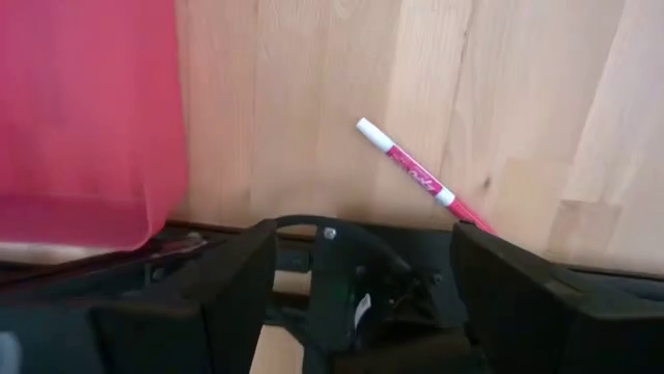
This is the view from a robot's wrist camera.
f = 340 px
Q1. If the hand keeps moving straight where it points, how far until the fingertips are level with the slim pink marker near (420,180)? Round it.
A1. 12 centimetres

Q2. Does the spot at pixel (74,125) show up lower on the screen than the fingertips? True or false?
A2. false

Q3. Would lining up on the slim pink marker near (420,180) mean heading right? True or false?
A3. true

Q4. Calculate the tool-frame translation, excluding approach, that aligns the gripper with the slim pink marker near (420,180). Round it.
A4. 5 centimetres to the right, 2 centimetres down

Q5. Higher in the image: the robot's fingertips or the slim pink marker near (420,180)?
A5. the slim pink marker near (420,180)

